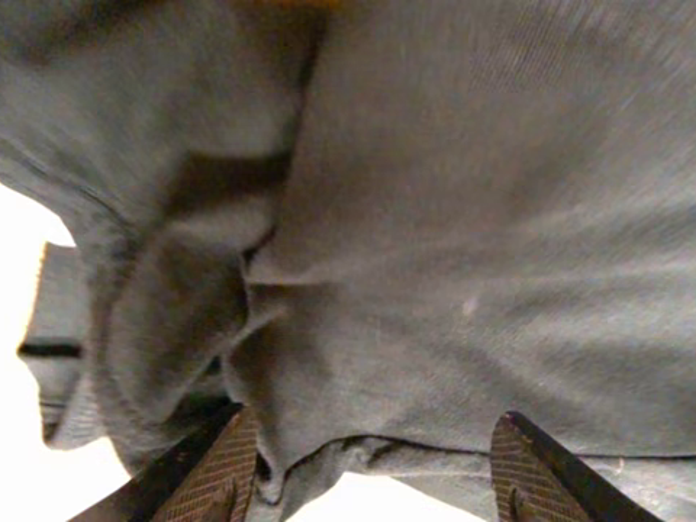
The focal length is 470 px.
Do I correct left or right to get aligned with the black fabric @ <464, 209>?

Right.

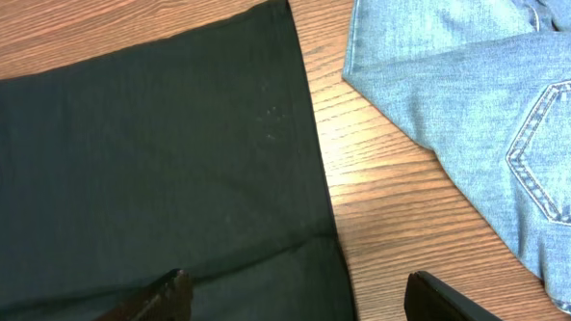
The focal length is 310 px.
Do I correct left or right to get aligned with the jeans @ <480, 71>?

Right.

